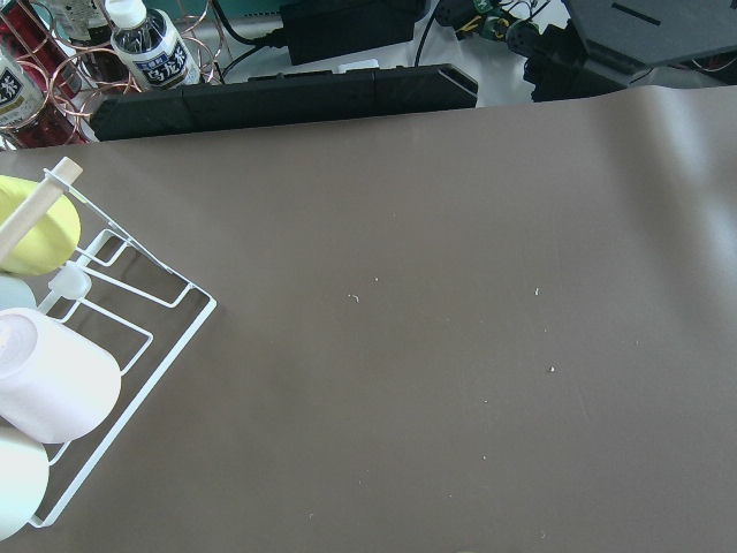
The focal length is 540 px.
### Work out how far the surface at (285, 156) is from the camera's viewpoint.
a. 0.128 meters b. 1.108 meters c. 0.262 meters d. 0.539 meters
d

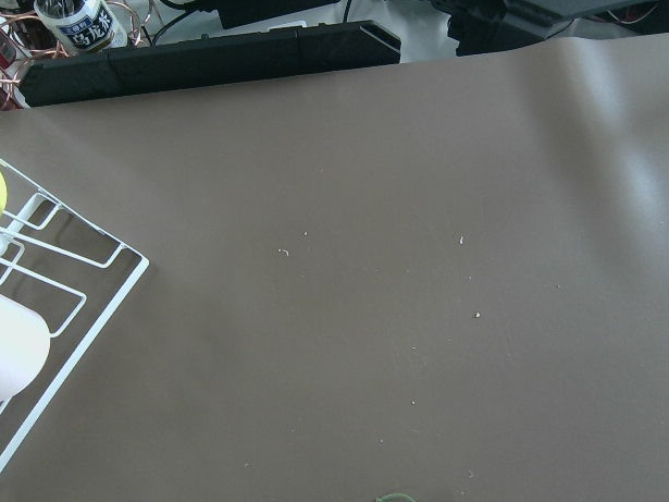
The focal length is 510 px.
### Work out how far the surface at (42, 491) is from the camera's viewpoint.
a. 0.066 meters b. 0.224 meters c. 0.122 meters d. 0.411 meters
d

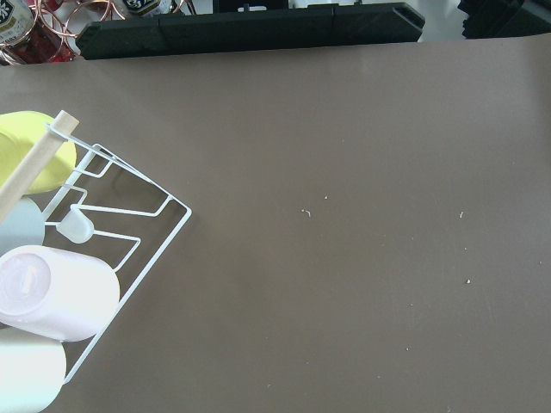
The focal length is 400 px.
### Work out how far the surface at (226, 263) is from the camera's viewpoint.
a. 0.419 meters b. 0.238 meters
a

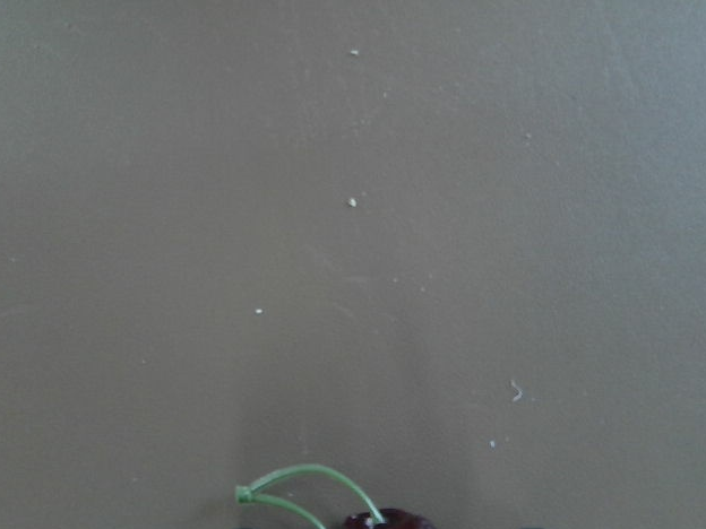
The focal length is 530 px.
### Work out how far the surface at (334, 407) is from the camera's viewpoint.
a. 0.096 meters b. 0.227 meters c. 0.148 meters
c

